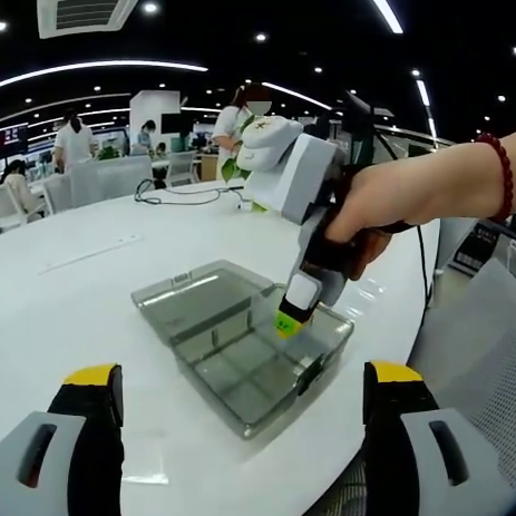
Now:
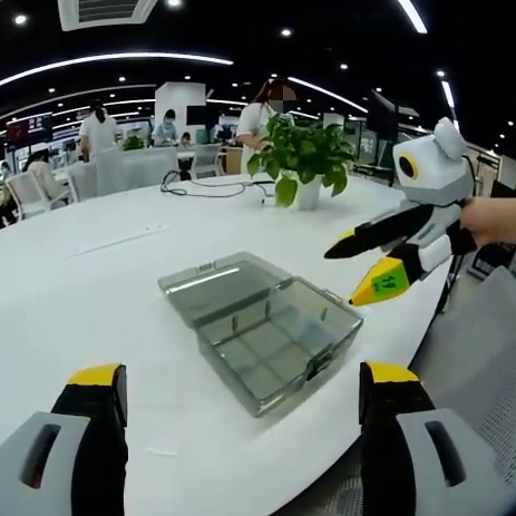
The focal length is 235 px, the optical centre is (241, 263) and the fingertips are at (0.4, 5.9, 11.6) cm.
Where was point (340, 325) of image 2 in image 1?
[329, 333]
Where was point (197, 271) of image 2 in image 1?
[173, 282]
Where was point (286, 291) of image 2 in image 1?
[269, 299]
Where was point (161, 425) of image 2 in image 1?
[145, 453]
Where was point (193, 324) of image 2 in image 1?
[170, 342]
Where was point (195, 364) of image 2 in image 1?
[175, 385]
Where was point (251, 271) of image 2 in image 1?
[229, 279]
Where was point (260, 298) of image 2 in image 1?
[241, 308]
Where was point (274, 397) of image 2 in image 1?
[263, 416]
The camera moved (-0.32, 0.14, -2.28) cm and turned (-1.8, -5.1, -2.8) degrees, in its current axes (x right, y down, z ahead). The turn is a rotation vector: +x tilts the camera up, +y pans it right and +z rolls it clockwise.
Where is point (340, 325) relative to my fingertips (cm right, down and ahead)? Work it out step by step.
In image 1: (329, 333)
Lens distortion: too large to triangulate
Depth by eye ~ 27.0 cm
Right of the camera ~ 12.5 cm
Down from the camera ~ 7.9 cm
Offset = (right, down, depth) - fingertips = (12.5, 7.9, 27.0) - (0.4, 5.9, 11.6) = (12.1, 2.0, 15.4) cm
Between the fingers? no
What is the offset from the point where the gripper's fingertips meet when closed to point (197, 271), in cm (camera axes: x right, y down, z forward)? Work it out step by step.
In image 1: (173, 282)
Lens distortion: small
Without the rotation = (173, 282) rotated by (1.8, 5.1, 2.8) degrees = (195, 271)
Disparity in x = 195 - 197 = -2 px, too small to triangulate
Depth by eye ~ 36.2 cm
Right of the camera = (x - centre x) * depth / focal length = (197 - 241) * 36.2 / 235 = -6.8 cm
Down from the camera = (y - centre y) * depth / focal length = (271 - 263) * 36.2 / 235 = 1.2 cm
Offset = (right, down, depth) - fingertips = (-6.8, 1.2, 36.2) - (0.4, 5.9, 11.6) = (-7.2, -4.7, 24.6) cm
Between the fingers? no
